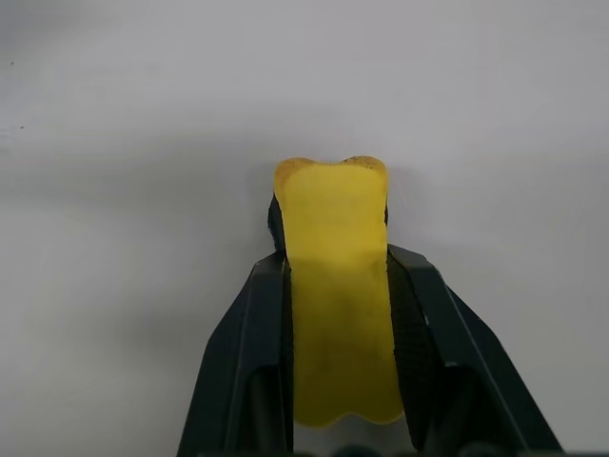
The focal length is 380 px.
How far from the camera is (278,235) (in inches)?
3.79

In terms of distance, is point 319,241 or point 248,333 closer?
point 248,333

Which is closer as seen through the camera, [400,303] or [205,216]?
[400,303]

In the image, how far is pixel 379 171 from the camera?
101mm

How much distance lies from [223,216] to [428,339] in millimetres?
82

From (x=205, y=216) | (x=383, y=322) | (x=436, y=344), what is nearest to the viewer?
(x=436, y=344)

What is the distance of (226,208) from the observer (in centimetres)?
12.8

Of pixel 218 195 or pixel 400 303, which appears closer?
pixel 400 303

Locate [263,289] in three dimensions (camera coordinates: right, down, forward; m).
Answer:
(-0.007, 0.012, 0.074)

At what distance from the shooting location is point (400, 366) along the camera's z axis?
79 mm

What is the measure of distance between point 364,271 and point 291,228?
0.81 inches

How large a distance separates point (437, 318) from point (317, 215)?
0.04 m

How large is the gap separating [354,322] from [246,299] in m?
0.03

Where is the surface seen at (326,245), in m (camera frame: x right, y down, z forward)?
(0.007, 0.004, 0.090)

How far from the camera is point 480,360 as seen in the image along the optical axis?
0.203 feet

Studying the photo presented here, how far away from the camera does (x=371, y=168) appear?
0.10 metres

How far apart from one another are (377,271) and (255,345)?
37 mm

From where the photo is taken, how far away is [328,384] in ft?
0.27

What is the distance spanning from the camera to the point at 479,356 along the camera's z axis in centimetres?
6.2

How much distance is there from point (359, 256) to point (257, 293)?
0.092 ft

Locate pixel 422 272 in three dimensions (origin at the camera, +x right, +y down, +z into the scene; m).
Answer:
(0.025, 0.009, 0.077)

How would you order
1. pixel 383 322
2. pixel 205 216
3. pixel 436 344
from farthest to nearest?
1. pixel 205 216
2. pixel 383 322
3. pixel 436 344

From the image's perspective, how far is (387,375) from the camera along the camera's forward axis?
0.267 feet
